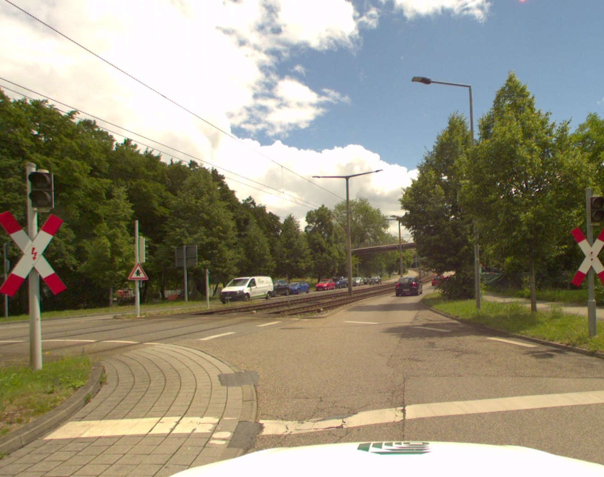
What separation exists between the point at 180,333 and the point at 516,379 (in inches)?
382

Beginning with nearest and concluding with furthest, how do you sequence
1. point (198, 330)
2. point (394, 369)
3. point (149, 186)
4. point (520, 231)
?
point (394, 369)
point (520, 231)
point (198, 330)
point (149, 186)

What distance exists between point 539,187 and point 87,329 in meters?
15.4

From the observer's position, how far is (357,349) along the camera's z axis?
8.97 m

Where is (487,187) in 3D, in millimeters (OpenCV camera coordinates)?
(5533, -1523, 12409)

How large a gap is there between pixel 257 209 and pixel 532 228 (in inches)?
2111

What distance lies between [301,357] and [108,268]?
24.6 meters

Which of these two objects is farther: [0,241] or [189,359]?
[0,241]

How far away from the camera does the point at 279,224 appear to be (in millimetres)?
70892

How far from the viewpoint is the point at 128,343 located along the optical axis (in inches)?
456

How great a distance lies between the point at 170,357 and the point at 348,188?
31.1 m

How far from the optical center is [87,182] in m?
35.2

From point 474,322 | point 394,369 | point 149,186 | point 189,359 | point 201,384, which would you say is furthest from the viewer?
point 149,186

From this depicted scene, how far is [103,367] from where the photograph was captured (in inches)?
309

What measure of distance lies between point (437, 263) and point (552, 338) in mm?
12576

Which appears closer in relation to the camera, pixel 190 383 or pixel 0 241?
pixel 190 383

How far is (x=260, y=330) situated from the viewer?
1314 cm

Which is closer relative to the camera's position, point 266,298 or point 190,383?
point 190,383

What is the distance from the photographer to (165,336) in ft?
41.7

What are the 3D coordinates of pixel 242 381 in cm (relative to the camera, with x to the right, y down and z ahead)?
(-82, 211, 668)

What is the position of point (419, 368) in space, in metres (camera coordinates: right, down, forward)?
(1.96, 2.11, 6.89)

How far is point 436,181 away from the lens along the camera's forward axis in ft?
70.8

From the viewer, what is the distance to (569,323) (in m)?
9.23
